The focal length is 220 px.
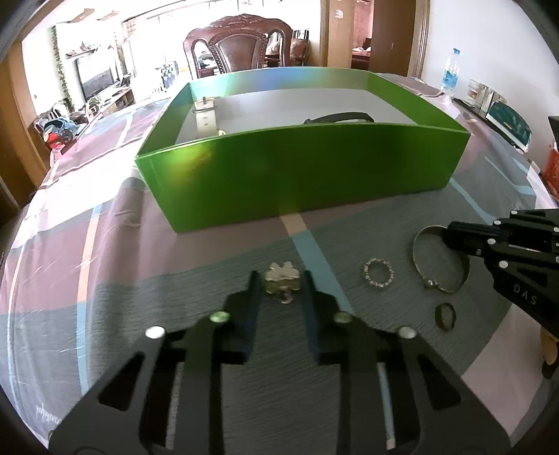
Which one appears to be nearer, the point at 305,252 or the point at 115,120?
the point at 305,252

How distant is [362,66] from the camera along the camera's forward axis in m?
2.927

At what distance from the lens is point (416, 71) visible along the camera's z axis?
80.2cm

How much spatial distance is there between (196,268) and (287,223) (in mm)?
75

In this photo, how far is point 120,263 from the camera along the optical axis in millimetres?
132

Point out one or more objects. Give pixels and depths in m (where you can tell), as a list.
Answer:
- small dark ring (444, 316)
- silvery brooch (282, 277): 0.125 m
- green box (297, 175): 0.138 m
- carved wooden chair (241, 45): 0.652 m
- beaded ring (377, 273)
- black band (338, 117)

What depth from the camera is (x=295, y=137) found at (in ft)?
0.379

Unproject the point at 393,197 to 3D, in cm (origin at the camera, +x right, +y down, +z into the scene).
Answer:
(10.5, -2.3, 18.0)

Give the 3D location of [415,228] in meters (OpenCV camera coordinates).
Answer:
(0.115, 0.005, 0.157)

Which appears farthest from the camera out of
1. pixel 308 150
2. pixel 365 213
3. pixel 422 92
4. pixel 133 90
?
pixel 133 90

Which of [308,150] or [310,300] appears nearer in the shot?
[310,300]

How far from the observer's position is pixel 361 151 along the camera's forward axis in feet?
0.432

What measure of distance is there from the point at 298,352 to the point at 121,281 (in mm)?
133

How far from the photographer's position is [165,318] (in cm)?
11.4

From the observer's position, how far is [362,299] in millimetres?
123

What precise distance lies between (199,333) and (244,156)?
9.4 centimetres

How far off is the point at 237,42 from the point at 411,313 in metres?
0.985

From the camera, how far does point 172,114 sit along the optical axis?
0.168 meters
